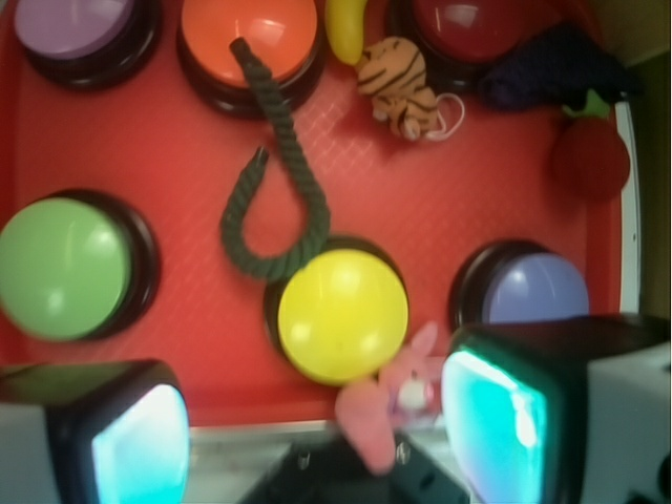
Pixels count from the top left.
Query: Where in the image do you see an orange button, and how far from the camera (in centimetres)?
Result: <250, 37>, 17.2 centimeters
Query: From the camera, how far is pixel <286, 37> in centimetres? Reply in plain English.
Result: Somewhere near 17.5 centimeters.
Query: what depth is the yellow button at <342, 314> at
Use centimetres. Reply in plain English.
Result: Estimated at 17.9 centimeters.
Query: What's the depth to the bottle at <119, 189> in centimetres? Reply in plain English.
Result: I don't see any bottle in this image.
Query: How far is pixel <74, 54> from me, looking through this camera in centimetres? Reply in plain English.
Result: 16.8 centimeters.
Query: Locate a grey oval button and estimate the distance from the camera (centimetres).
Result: I don't see a grey oval button.
